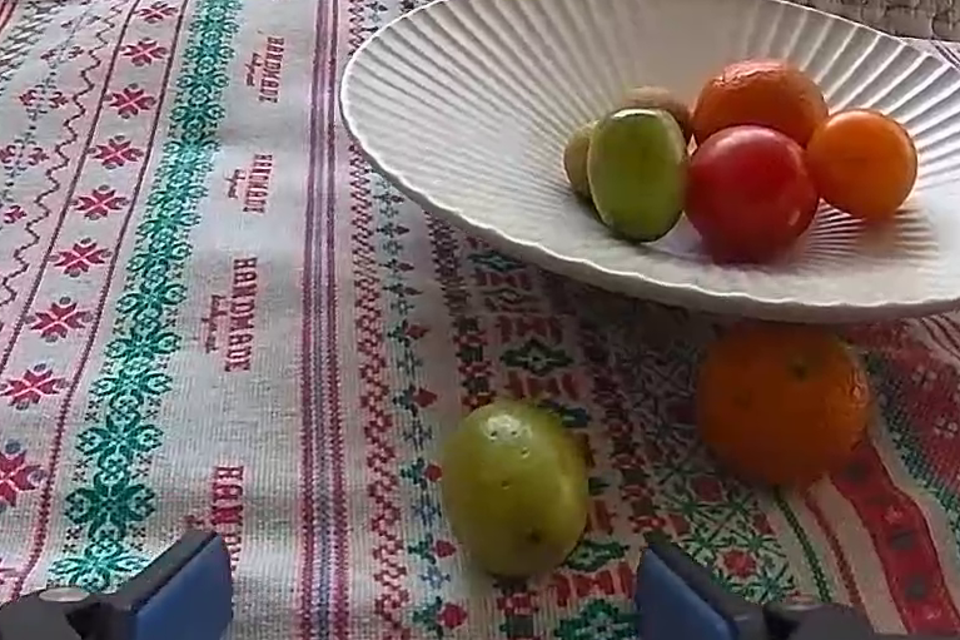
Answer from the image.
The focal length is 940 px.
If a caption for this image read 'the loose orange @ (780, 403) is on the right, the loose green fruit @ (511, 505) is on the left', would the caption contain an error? No
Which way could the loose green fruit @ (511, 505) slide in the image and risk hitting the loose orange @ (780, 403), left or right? Right
